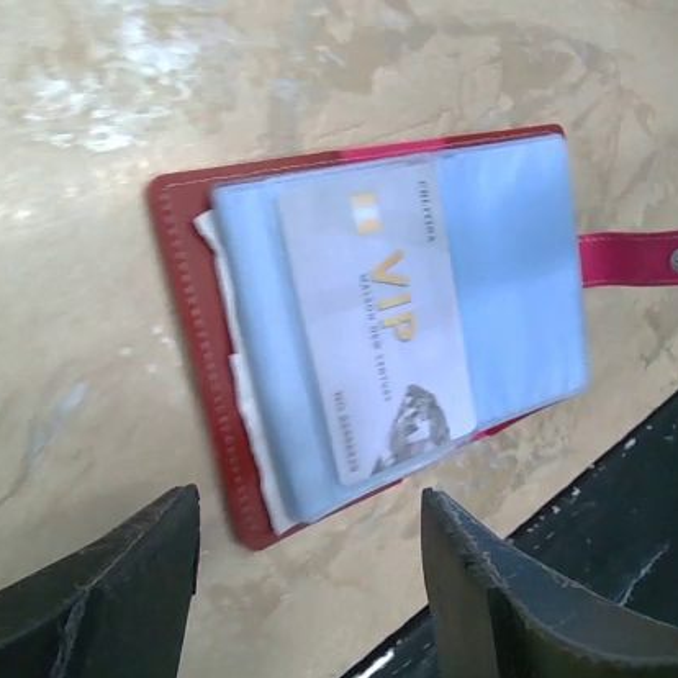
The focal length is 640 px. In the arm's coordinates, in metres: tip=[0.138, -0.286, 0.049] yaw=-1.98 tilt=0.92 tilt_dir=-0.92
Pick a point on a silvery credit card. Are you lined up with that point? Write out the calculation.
Silvery credit card: at (362, 228)
Going straight down, the gripper lands at: (246, 479)
Gap right in the image: about 0.032 m
Gap up in the image: about 0.070 m
Image right, in the arm's axes = (cos(yaw), sin(yaw)) = (cos(-1.98), sin(-1.98)) = (-0.398, -0.917)
Image up, in the arm's axes = (-sin(yaw), cos(yaw)) = (0.917, -0.398)
Move = gap right * image right + gap up * image up = 0.032 * (-0.398, -0.917) + 0.070 * (0.917, -0.398) = (0.051, -0.057) m
Goal = tip + move = (0.138, -0.286) + (0.051, -0.057) = (0.189, -0.343) m
Distance to move = sqrt(0.051^2 + (-0.057)^2) = 0.076 m
Lined up (within 0.02 m)? 0.076 >= 0.02, so no
